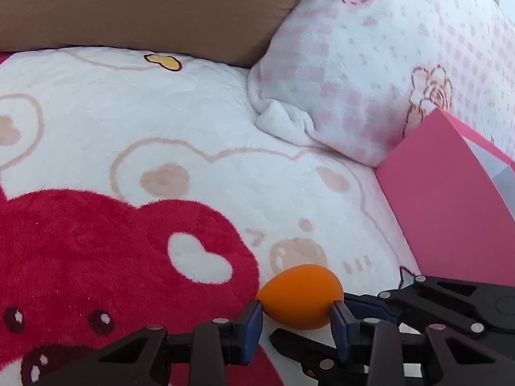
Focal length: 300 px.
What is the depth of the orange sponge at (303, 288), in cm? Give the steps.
Actual size ~ 3.7 cm
Opposite edges: (283, 324), (318, 265)
Size in the image = sqrt((318 - 283)**2 + (324 - 265)**2) = 69 px
Depth = focal length * actual size / size in the image = 300 * 3.7 / 69 = 16.1 cm
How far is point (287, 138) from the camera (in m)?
0.270
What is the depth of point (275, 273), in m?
0.201
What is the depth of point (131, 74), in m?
0.212
